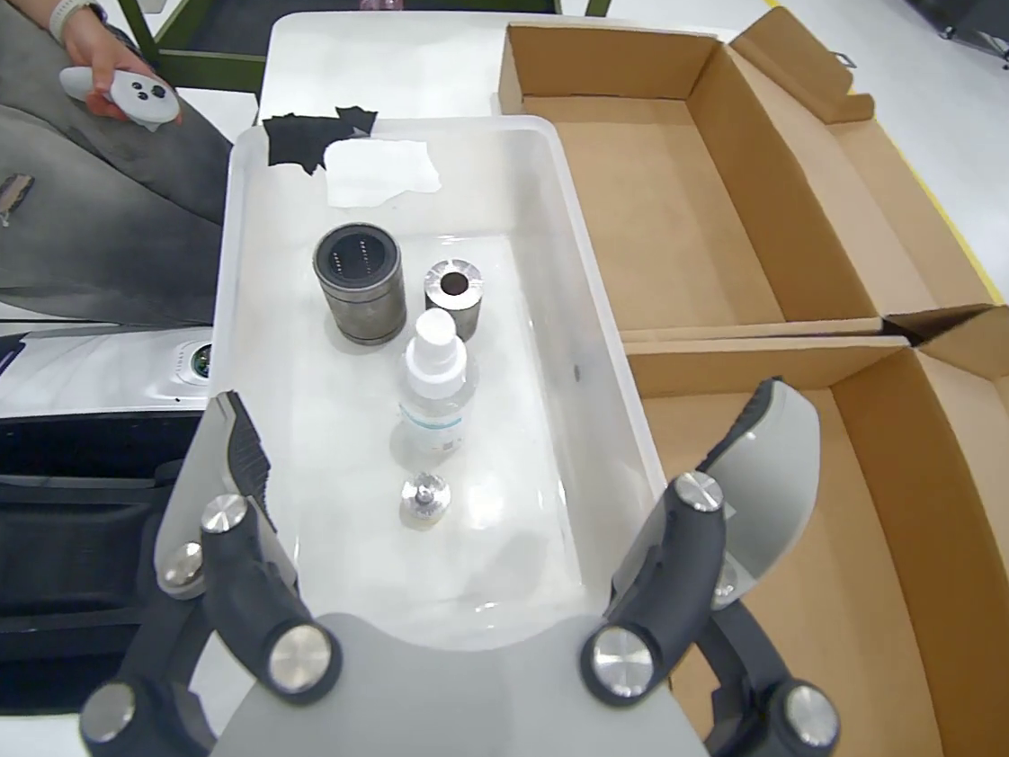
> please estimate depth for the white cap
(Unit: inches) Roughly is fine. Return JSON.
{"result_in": 7}
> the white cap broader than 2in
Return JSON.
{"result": false}
